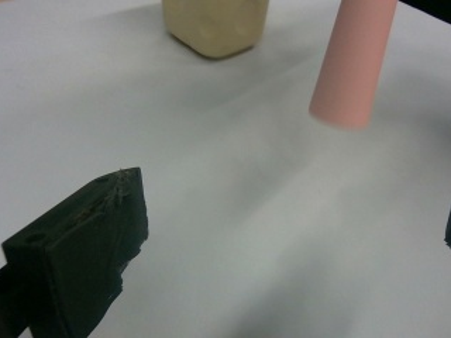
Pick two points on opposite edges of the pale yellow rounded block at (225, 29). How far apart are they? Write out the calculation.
Physical size ≈ 9.4 cm
Opposite edges: (167, 29), (262, 29)
Apparent size = 262 - 167 = 95 px
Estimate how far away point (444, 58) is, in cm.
39.9
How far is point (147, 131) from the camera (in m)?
0.224
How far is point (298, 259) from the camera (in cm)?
18.2
